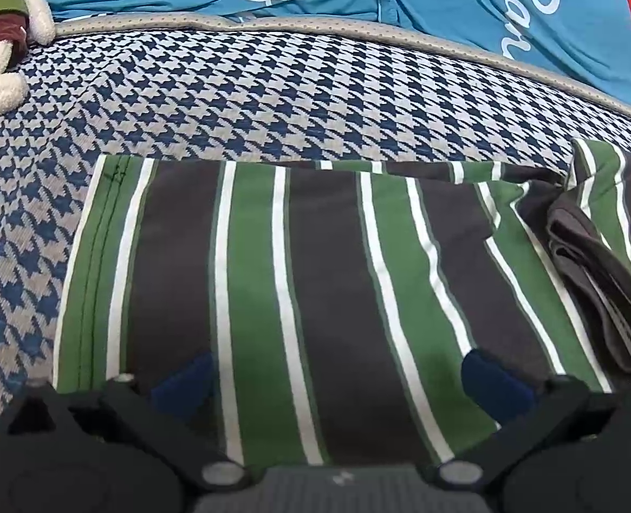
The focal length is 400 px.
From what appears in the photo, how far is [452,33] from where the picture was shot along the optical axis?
14.97 inches

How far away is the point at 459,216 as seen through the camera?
21.7cm

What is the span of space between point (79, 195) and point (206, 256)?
0.352ft

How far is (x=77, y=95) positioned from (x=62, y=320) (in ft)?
0.743

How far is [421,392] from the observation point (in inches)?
6.02

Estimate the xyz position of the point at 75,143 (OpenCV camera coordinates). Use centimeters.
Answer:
(-16.8, -7.8, 23.4)

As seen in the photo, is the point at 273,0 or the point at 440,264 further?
the point at 273,0

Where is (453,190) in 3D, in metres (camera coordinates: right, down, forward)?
(0.083, -0.040, 0.229)

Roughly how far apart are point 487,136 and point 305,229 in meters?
0.179

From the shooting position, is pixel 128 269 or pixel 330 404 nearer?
pixel 330 404

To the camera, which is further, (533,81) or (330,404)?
(533,81)

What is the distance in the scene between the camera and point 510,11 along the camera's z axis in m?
0.355

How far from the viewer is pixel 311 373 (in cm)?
15.5

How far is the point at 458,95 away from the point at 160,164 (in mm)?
253

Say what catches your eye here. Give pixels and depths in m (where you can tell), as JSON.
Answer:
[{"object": "striped garment", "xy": [333, 287], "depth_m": 0.182}, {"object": "grey collar band", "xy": [598, 287]}, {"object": "houndstooth bed cover", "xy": [279, 92], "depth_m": 0.285}]

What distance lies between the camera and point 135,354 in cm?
14.9

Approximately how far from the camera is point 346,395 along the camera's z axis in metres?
0.150

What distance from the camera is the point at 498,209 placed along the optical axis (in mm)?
221
